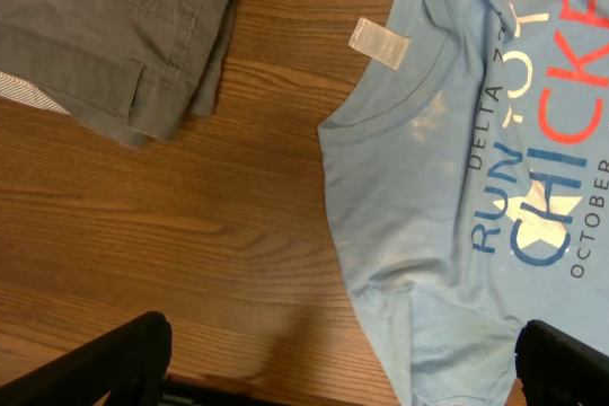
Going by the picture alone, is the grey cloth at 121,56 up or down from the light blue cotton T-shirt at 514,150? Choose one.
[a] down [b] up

b

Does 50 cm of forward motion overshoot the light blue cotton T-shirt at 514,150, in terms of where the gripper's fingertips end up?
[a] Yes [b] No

a

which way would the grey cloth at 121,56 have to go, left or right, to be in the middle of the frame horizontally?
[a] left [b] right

b

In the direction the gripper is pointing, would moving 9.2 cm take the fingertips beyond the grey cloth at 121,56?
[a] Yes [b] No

b

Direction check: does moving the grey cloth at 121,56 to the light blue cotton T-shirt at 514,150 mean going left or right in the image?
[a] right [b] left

a

